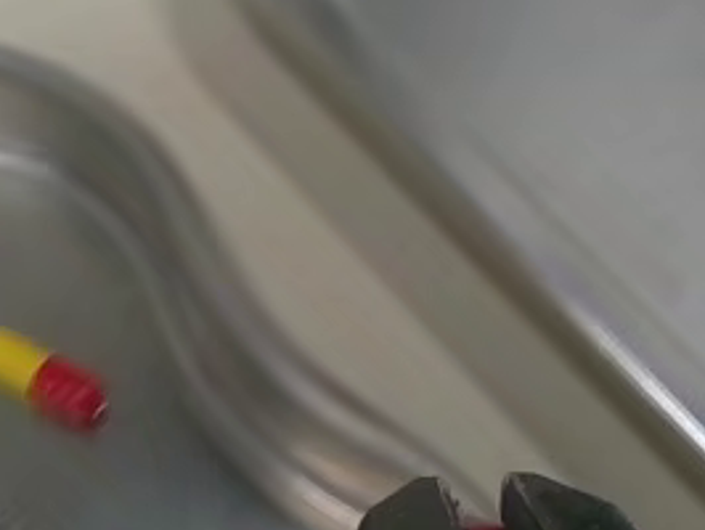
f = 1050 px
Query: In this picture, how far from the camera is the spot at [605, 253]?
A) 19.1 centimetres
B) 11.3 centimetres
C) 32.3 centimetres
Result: A
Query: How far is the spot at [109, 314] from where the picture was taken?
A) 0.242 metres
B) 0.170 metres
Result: B
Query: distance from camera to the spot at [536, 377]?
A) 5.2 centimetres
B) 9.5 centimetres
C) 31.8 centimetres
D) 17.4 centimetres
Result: D
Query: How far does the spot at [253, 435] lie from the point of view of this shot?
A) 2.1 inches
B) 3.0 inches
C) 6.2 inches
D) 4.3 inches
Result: C
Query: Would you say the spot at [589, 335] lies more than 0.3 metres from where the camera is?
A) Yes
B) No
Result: B
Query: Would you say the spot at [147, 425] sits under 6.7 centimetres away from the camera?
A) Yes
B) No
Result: B
